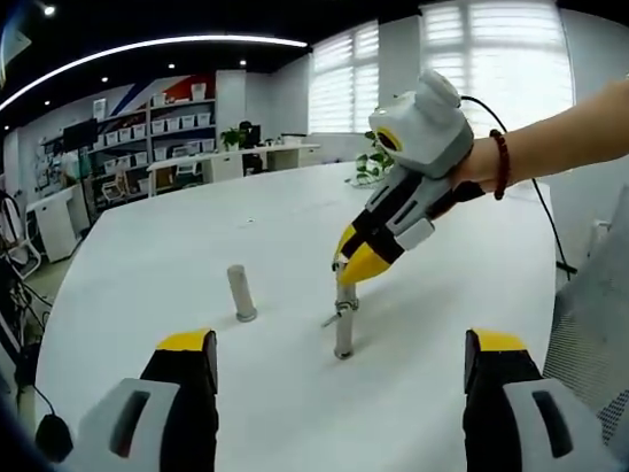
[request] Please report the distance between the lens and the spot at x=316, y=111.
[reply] Approx. 404.1 centimeters
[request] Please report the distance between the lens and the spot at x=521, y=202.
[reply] Approx. 68.6 centimeters
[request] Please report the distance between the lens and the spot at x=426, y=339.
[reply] Approx. 22.0 centimeters
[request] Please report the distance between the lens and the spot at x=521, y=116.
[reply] Approx. 144.6 centimeters
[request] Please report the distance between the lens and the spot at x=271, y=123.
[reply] Approx. 534.6 centimeters
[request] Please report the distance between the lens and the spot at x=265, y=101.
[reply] Approx. 510.5 centimeters
